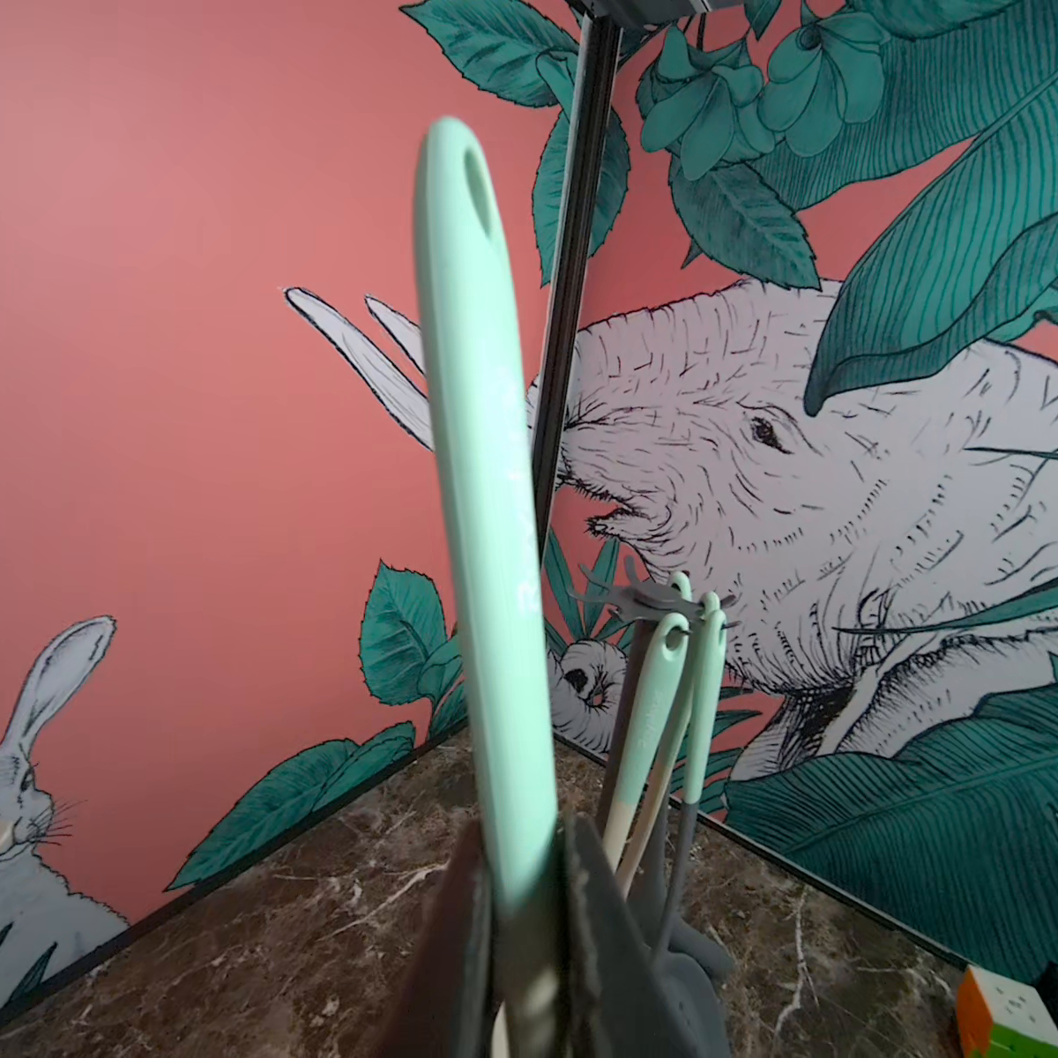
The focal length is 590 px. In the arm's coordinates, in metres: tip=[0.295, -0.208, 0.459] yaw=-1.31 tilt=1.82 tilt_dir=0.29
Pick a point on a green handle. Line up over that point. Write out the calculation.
Green handle: pixel (482, 459)
Going straight down, the gripper lands at: (527, 848)
Gap right in the picture ≈ -0.011 m
Gap up in the picture ≈ -0.004 m
Picture right, in the arm's axes = (cos(yaw), sin(yaw)) = (cos(-1.31), sin(-1.31)) = (0.258, -0.966)
Picture up, in the arm's axes = (-sin(yaw), cos(yaw)) = (0.966, 0.258)
Move = gap right × picture right + gap up × picture up = -0.011 × (0.258, -0.966) + (-0.004) × (0.966, 0.258) = (-0.007, 0.010) m
Goal = tip + move = (0.295, -0.208) + (-0.007, 0.010) = (0.288, -0.198) m
Distance to move = √((-0.007)² + 0.010²) = 0.012 m
Lined up already (within 0.02 m)? 0.012 < 0.02, so yes
